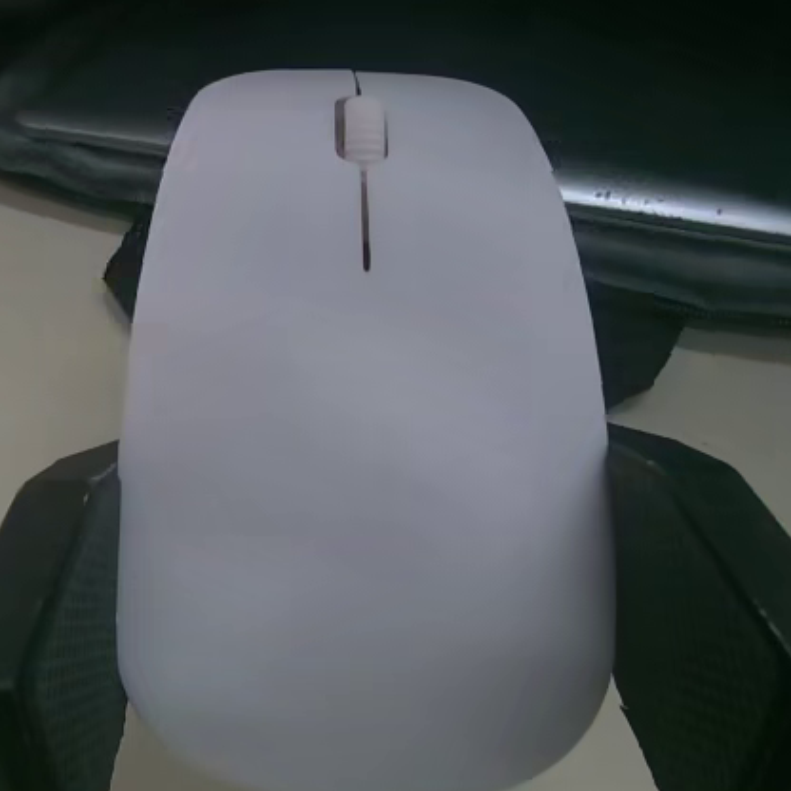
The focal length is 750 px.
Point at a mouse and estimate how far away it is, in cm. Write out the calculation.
Position in the image: (367, 573)
Edge pixels: (122, 438), (605, 438)
Size in the image = 605 − 122 = 483 px
True size ≈ 5.5 cm
Distance from the camera = focal length × true size / size in the image = 750 × 5.5 / 483 = 8.5 cm
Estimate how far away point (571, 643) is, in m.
0.08
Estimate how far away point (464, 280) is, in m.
0.09
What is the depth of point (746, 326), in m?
0.21
